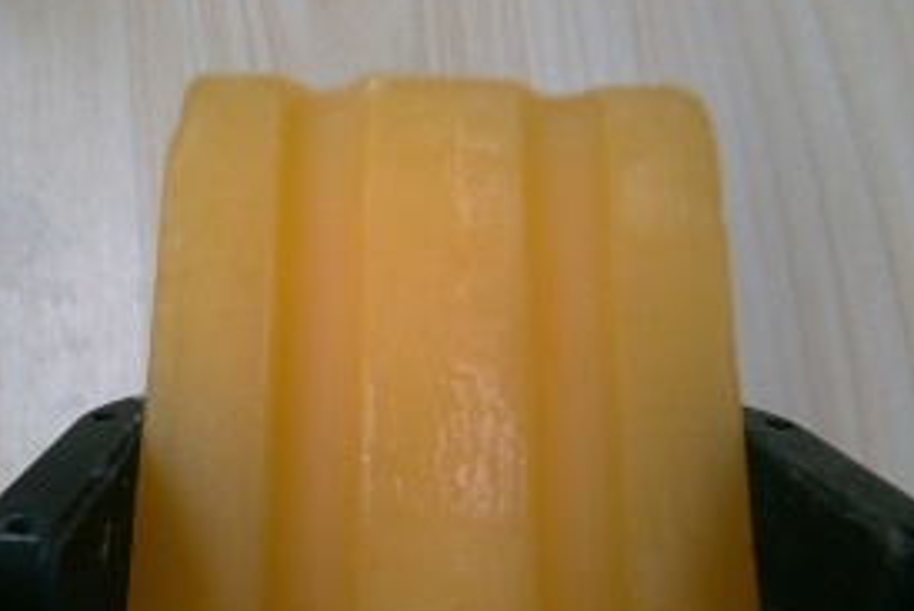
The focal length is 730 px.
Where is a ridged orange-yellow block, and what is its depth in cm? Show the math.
Pixel: (441, 575)
Edge pixels: (148, 432), (738, 432)
Apparent size = 738 − 148 = 590 px
Physical size ≈ 6.3 cm
Distance = focal length × physical size ÷ apparent size = 730 × 6.3 ÷ 590 = 7.8 cm
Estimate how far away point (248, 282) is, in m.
0.079
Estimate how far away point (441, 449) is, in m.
0.074
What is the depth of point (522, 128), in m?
0.099
